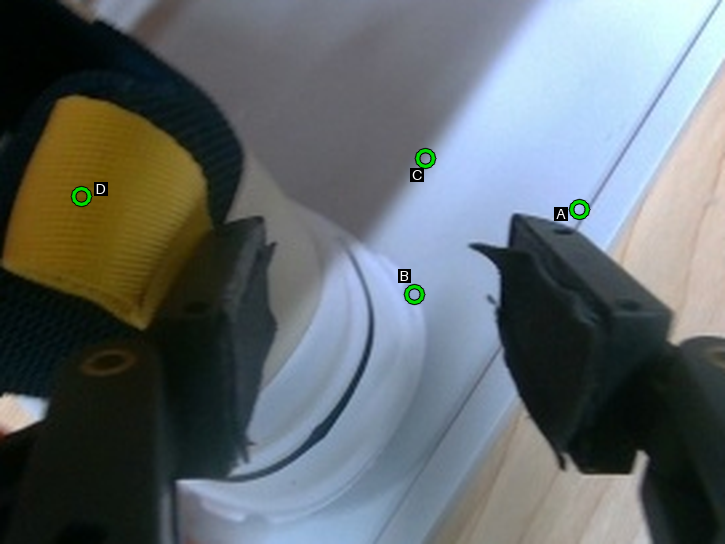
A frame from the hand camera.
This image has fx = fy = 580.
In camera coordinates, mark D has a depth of 3.4 inches.
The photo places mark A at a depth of 6.4 inches.
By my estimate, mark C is 7.1 inches from the camera.
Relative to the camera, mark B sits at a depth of 6.6 inches.
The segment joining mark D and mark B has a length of 3.9 inches.
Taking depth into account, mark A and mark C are 1.9 inches apart.
